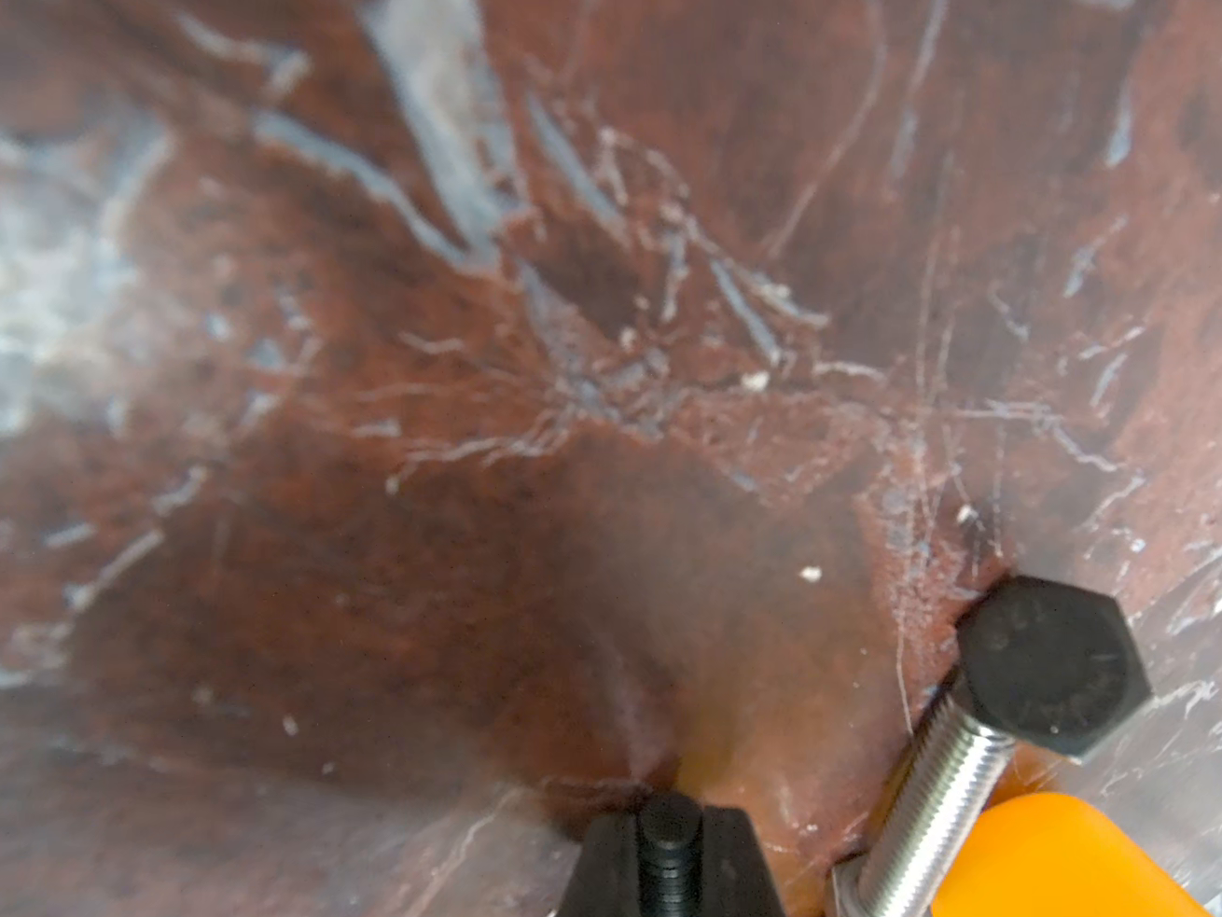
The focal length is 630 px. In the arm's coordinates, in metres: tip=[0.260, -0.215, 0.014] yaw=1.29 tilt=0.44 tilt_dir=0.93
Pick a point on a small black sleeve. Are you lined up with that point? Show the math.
Small black sleeve: pixel (672, 887)
Going straight down, the gripper lands at: (670, 844)
Offset right in the image ≈ -0.003 m
Offset up in the image ≈ 0.002 m
Image right, in the arm's axes = (cos(yaw), sin(yaw)) = (cos(1.29), sin(1.29)) = (0.277, 0.961)
Image up, in the arm's axes = (-sin(yaw), cos(yaw)) = (-0.961, 0.277)
Move = offset right × image right + offset up × image up = -0.003 × (0.277, 0.961) + 0.002 × (-0.961, 0.277) = (-0.003, -0.002) m
Target = tip + move = (0.260, -0.215) + (-0.003, -0.002) = (0.257, -0.217) m
Length of the move = √((-0.003)² + (-0.002)²) = 0.004 m
Lined up (within 0.02 m)? 0.004 < 0.02, so yes
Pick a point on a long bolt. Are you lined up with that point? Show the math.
Long bolt: pixel (941, 803)
Going straight down, the gripper lands at: (670, 844)
Offset right in the image ≈ 0.052 m
Offset up in the image ≈ -0.016 m, after correcting for the viewing angle (in raw pixels, the point is above the landing spot)
Image right, in the arm's axes = (cos(yaw), sin(yaw)) = (cos(1.29), sin(1.29)) = (0.277, 0.961)
Image up, in the arm's axes = (-sin(yaw), cos(yaw)) = (-0.961, 0.277)
Move = offset right × image right + offset up × image up = 0.052 × (0.277, 0.961) + (-0.016) × (-0.961, 0.277) = (0.030, 0.046) m
Target = tip + move = (0.260, -0.215) + (0.030, 0.046) = (0.290, -0.169) m
Length of the move = √(0.030² + 0.046²) = 0.055 m
Lined up (within 0.02 m)? 0.055 ≥ 0.02, so no
